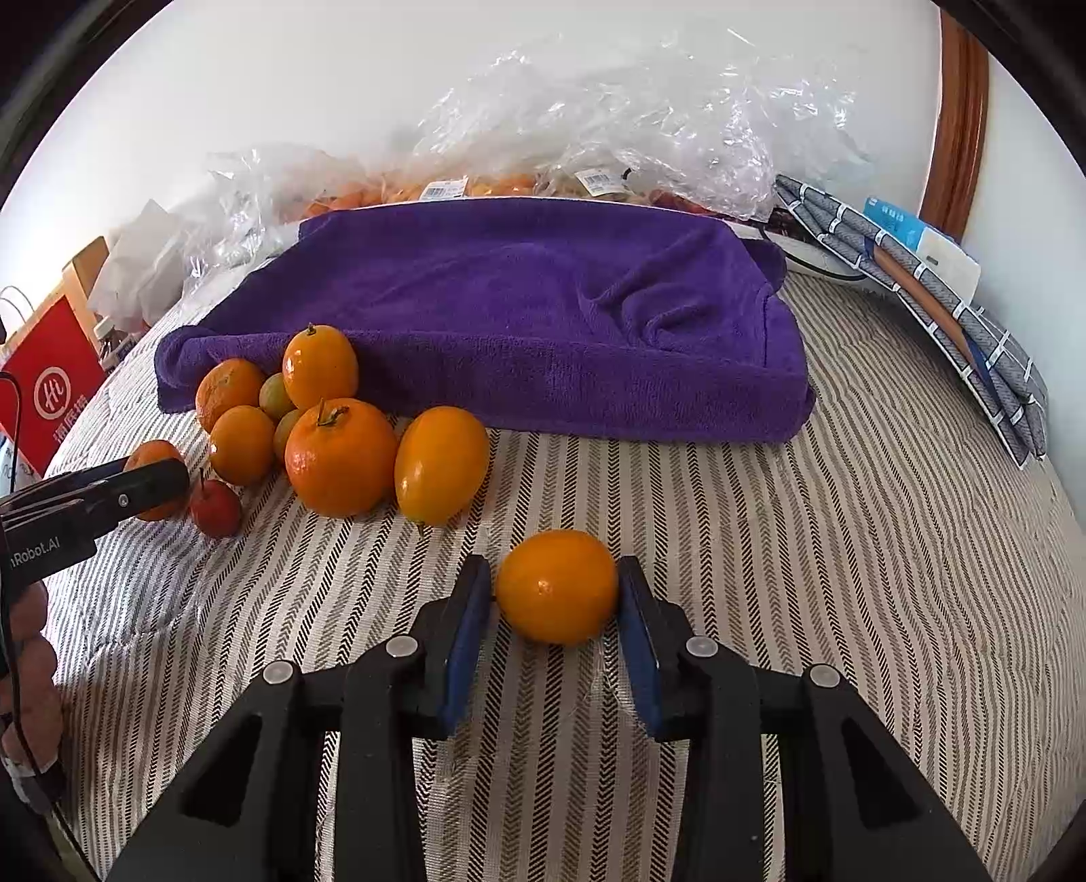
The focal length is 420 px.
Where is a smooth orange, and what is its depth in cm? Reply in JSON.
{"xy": [556, 589], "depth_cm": 9.8}
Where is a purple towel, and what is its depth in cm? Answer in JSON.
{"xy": [609, 319], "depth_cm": 20.3}
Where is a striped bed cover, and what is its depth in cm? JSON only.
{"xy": [884, 546], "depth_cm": 12.8}
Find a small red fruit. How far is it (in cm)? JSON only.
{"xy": [216, 507], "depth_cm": 12.5}
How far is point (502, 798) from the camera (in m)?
0.082
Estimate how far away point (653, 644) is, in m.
0.078
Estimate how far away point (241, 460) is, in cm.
13.7
